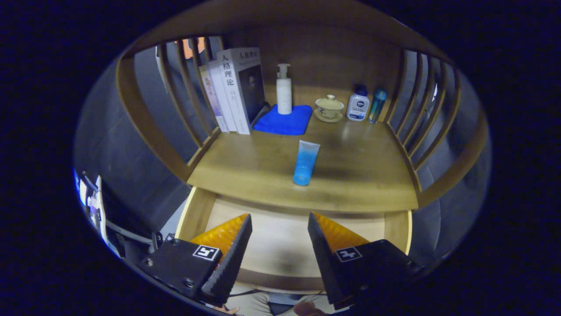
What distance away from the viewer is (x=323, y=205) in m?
0.225

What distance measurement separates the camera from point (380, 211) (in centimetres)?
20.1

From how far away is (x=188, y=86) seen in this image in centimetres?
21.4

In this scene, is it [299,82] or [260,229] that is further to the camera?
[299,82]

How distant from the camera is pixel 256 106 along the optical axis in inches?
14.59

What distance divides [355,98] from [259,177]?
1.181 ft

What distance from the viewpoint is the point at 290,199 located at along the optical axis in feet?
0.777

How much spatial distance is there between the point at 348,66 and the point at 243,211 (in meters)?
0.548

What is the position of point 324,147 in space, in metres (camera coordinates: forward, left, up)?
(0.321, -0.095, 0.034)

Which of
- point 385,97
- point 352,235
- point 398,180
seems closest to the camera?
point 352,235

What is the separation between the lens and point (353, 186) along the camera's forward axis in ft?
0.799

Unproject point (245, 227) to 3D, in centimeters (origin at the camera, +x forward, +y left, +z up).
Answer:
(11.3, 3.6, -7.1)

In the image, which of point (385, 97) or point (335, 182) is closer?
point (335, 182)

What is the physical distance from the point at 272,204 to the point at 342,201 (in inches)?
4.89

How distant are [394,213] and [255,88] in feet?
1.752

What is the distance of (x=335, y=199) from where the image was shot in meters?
0.231

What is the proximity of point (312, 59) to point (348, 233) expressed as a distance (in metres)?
0.437

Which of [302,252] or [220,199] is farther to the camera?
[220,199]

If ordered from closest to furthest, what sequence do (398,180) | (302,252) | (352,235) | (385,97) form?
(352,235) → (398,180) → (302,252) → (385,97)

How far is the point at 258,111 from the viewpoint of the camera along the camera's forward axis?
0.392 metres

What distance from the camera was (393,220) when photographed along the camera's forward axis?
244 mm

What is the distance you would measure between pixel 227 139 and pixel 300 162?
22.5 centimetres

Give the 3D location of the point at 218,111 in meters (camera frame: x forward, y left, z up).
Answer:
(0.323, 0.173, 0.147)
